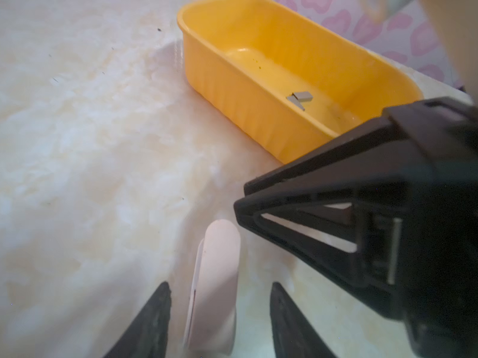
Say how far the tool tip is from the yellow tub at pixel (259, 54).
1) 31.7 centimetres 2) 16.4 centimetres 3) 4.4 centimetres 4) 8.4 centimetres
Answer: 1)
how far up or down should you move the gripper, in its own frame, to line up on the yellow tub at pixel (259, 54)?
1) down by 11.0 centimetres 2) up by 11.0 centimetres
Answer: 2)
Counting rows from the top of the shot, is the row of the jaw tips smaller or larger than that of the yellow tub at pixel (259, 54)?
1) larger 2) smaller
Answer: 1)
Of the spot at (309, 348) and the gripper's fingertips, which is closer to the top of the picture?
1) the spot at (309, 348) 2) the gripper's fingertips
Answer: 2)
